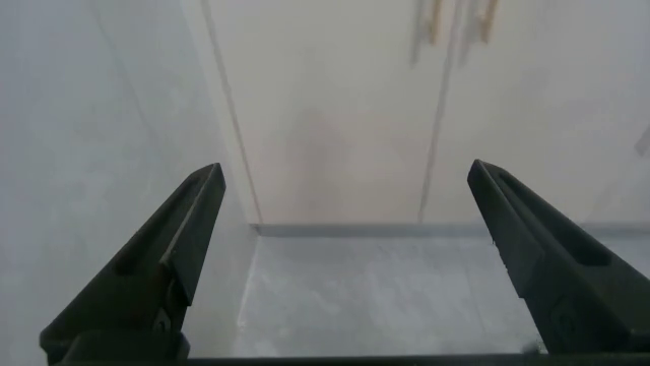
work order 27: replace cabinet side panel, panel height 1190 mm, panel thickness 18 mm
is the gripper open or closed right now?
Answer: it's open, with a wide gap between the two fingers.
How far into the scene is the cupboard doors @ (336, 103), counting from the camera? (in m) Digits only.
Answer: 0.631
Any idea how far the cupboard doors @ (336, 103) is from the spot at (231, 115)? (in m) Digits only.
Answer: 0.214
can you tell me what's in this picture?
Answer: a wrist or gripper camera view of pale cupboard doors with gold-coloured handles, above a light grey floor and beside a pale grey wall or panel, with two black gripper fingers in front.
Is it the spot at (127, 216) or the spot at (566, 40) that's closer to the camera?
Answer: spot at (127, 216)
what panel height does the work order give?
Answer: 1190 mm
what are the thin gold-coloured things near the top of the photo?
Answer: door handles
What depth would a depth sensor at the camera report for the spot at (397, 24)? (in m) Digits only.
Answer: 0.534
